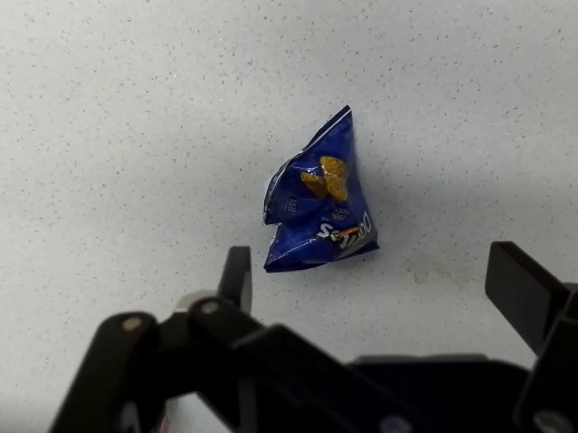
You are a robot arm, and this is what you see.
* **the spot at column 293, row 343 distance from viewpoint:** 93 mm
* **the spot at column 211, row 331 depth from viewpoint:** 106 mm
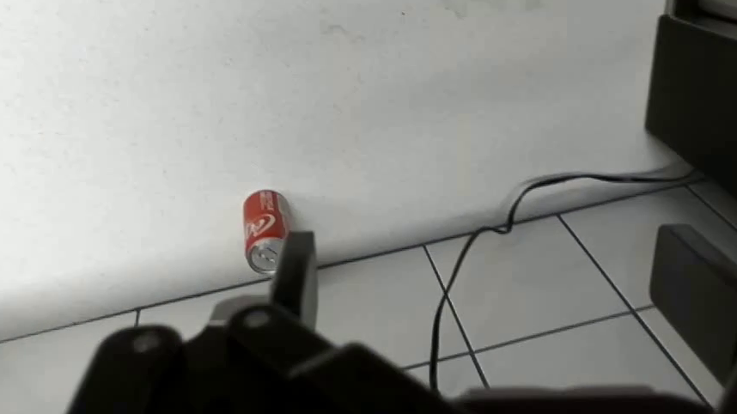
* **the spot at column 280, row 284 distance from viewpoint:** 130 mm
* **the spot at column 257, row 231 depth from viewpoint:** 741 mm
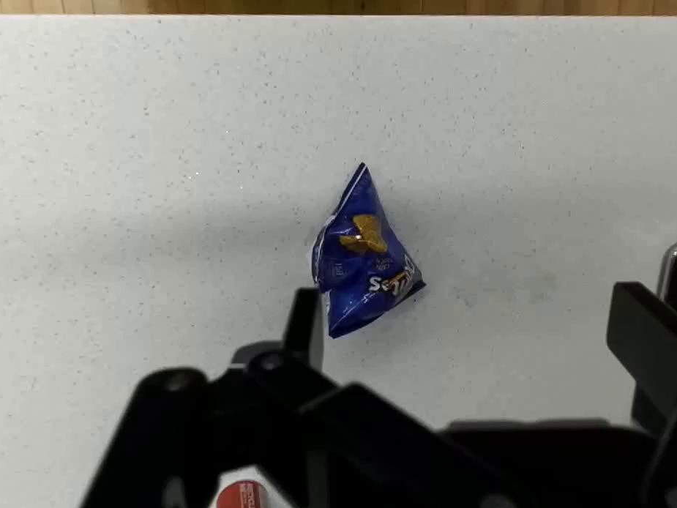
* **the spot at column 629, row 293 distance from viewpoint:** 145 mm
* **the spot at column 482, row 225 depth from viewpoint:** 567 mm
